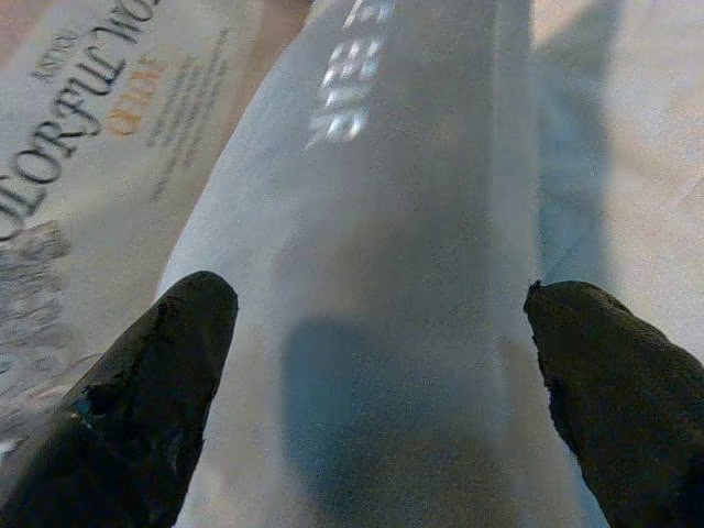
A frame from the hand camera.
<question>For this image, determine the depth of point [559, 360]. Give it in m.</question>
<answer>roughly 0.09 m</answer>
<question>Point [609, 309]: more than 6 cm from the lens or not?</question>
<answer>yes</answer>
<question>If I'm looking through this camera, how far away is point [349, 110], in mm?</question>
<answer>roughly 176 mm</answer>
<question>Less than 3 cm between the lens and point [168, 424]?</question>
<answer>no</answer>
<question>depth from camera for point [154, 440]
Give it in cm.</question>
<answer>roughly 7 cm</answer>
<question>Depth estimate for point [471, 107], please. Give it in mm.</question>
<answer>roughly 182 mm</answer>
